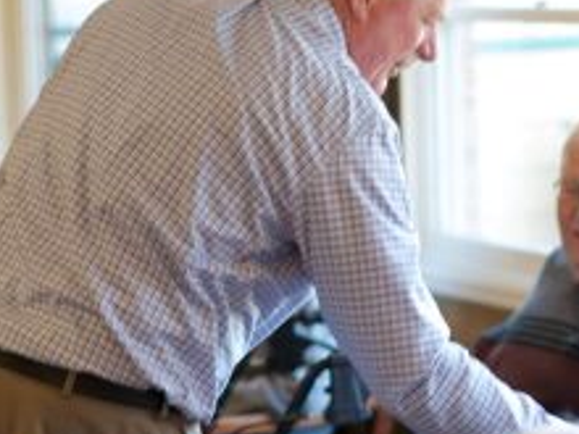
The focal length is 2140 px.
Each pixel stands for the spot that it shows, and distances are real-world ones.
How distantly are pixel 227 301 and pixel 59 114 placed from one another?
33 cm

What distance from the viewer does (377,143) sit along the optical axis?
8.88 feet

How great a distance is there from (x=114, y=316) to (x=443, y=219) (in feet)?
9.00

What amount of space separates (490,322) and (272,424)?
2.95ft

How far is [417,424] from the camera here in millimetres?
2781

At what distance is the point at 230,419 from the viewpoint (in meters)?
4.36

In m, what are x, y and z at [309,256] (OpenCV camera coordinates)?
(0.02, 0.05, 2.71)

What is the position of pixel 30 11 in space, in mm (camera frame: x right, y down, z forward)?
(-879, -695, 7276)

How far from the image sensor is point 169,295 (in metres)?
2.72

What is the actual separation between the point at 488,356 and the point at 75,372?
52.7 inches

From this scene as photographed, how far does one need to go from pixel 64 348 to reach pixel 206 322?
185mm

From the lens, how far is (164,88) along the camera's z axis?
273 centimetres

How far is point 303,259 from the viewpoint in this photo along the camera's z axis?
8.99 ft

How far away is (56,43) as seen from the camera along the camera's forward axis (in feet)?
23.7

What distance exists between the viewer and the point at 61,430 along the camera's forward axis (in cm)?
272

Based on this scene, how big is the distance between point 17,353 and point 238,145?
0.40 metres

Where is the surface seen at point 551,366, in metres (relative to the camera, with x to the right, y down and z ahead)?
(0.45, 0.26, 3.69)

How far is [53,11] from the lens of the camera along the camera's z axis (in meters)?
7.23
